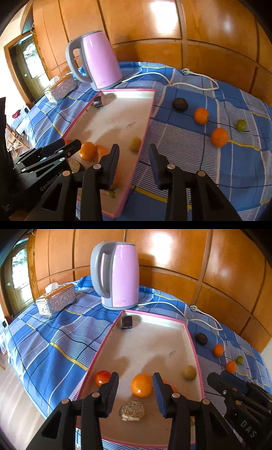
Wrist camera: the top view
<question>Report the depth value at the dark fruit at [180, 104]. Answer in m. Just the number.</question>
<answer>0.245</answer>
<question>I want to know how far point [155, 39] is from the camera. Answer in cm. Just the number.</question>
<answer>36.1</answer>
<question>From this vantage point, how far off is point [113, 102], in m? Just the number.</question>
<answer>0.318</answer>
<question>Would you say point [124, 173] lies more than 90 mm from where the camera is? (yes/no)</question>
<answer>yes</answer>
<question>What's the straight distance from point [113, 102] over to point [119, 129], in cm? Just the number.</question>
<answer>11.5</answer>
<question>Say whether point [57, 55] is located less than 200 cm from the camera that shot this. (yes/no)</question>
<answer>yes</answer>
